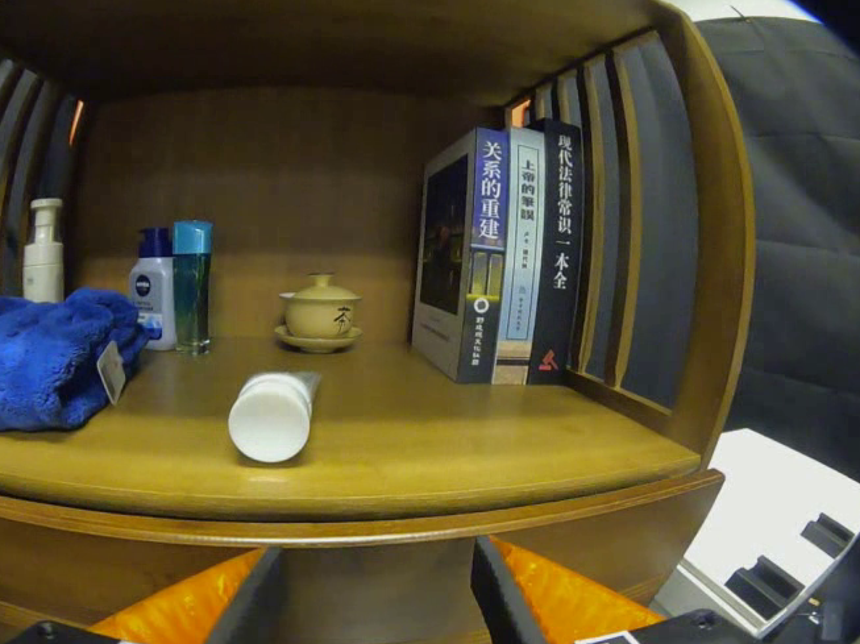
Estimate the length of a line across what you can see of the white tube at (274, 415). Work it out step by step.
Real size ~ 3.6 cm
Edge pixels: (232, 407), (311, 422)
Size in pixels = sqrt((311 - 232)**2 + (422 - 407)**2) = 80 px
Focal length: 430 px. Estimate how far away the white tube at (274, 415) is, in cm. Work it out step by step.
Depth = focal length * real size / size in pixels = 430 * 3.6 / 80 = 19.4 cm
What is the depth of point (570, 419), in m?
0.275
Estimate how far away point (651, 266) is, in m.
0.910
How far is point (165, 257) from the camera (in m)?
0.384
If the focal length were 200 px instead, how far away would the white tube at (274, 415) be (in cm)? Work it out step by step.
Depth = focal length * real size / size in pixels = 200 * 3.6 / 80 = 9.0 cm
